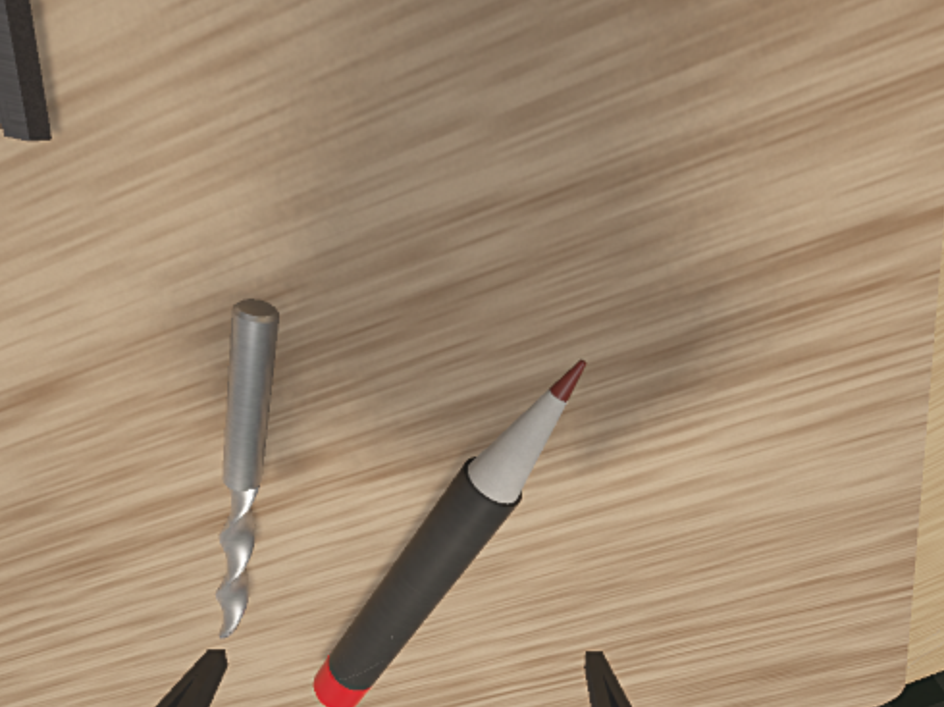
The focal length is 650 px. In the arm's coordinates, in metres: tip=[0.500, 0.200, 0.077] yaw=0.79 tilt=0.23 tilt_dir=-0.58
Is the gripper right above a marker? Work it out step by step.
Marker: at (440, 549)
Going straight down, the gripper lands at: (416, 482)
Offset right in the picture ~ 0.006 m
Offset up in the picture ~ -0.009 m
Picture right, in the arm's axes = (cos(yaw), sin(yaw)) = (cos(0.79), sin(0.79)) = (0.704, 0.710)
Picture up, in the arm's axes = (-sin(yaw), cos(yaw)) = (-0.710, 0.704)
Move = offset right * picture right + offset up * picture up = 0.006 * (0.704, 0.710) + (-0.009) * (-0.710, 0.704) = (0.011, -0.002) m
Goal = tip + move = (0.500, 0.200) + (0.011, -0.002) = (0.511, 0.198) m
Length of the move = sqrt(0.011**2 + (-0.002)**2) = 0.011 m
Lined up (within 0.02 m)? 0.011 < 0.02, so yes
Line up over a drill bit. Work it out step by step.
Drill bit: at (245, 445)
Going straight down, the gripper lands at: (416, 482)
Offset right in the picture ~ -0.037 m
Offset up in the picture ~ 0.020 m
Picture right, in the arm's axes = (cos(yaw), sin(yaw)) = (cos(0.79), sin(0.79)) = (0.704, 0.710)
Picture up, in the arm's axes = (-sin(yaw), cos(yaw)) = (-0.710, 0.704)
Move = offset right * picture right + offset up * picture up = -0.037 * (0.704, 0.710) + 0.020 * (-0.710, 0.704) = (-0.040, -0.012) m
Goal = tip + move = (0.500, 0.200) + (-0.040, -0.012) = (0.460, 0.188) m
Length of the move = sqrt((-0.040)**2 + (-0.012)**2) = 0.042 m
Already lined up (within 0.02 m)? 0.042 >= 0.02, so no
